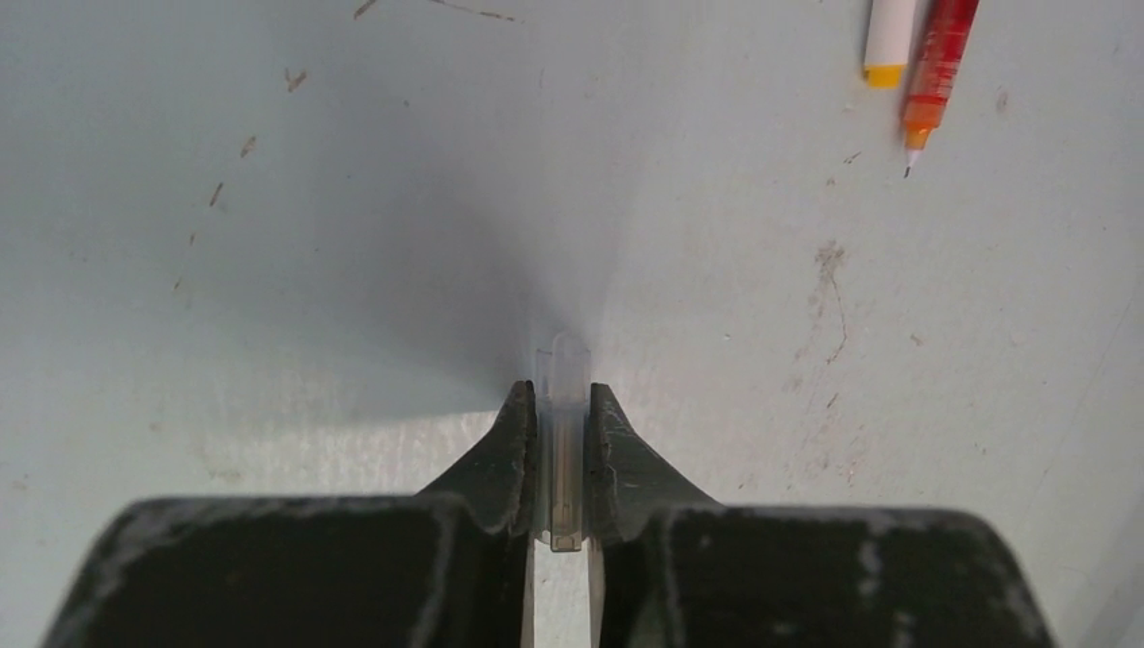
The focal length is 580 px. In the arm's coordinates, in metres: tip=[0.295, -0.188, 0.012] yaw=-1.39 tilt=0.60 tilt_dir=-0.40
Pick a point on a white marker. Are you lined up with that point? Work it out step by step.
White marker: at (892, 61)
Spot straight below the gripper: (558, 383)
Error right in the image ≈ 0.086 m
Error up in the image ≈ 0.079 m
Image right, in the arm's axes = (cos(yaw), sin(yaw)) = (cos(-1.39), sin(-1.39)) = (0.180, -0.984)
Image up, in the arm's axes = (-sin(yaw), cos(yaw)) = (0.984, 0.180)
Move = error right × image right + error up × image up = 0.086 × (0.180, -0.984) + 0.079 × (0.984, 0.180) = (0.093, -0.070) m
New position = tip + move = (0.295, -0.188) + (0.093, -0.070) = (0.388, -0.258) m
Distance to move = √(0.093² + (-0.070)²) = 0.116 m
Lined up (within 0.02 m)? 0.116 ≥ 0.02, so no
